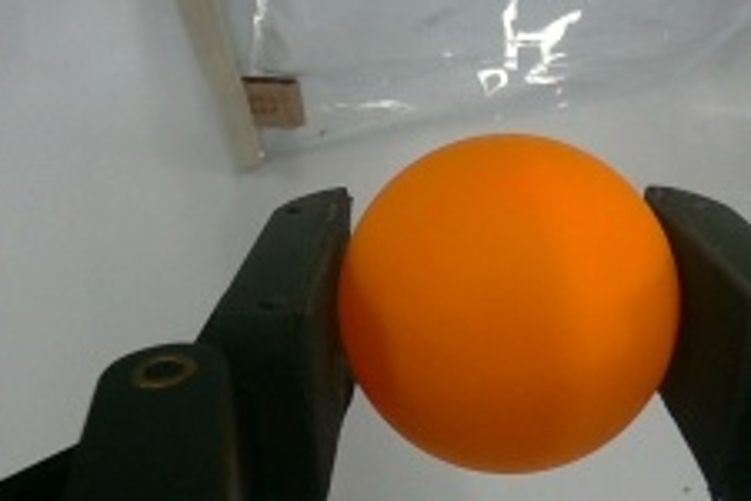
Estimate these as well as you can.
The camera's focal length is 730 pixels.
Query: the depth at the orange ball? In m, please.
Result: 0.083
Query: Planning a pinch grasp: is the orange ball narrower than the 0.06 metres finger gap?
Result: Yes.
